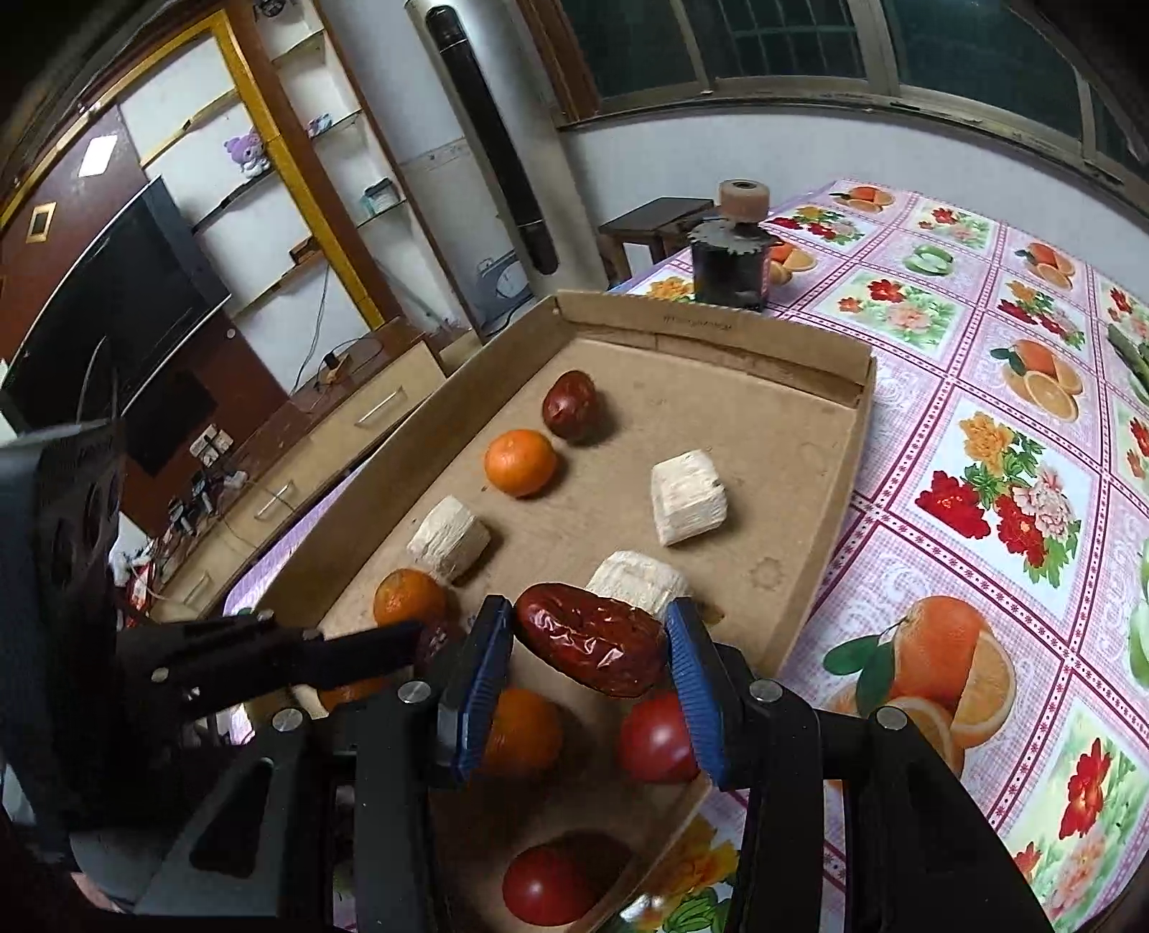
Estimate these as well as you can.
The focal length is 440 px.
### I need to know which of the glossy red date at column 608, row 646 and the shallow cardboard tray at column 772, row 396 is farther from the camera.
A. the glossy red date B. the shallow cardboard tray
B.

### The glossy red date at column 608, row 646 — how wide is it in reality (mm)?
23 millimetres

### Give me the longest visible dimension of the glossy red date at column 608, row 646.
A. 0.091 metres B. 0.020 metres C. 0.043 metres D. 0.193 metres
C.

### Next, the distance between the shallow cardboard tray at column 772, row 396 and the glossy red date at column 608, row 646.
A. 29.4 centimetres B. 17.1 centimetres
B.

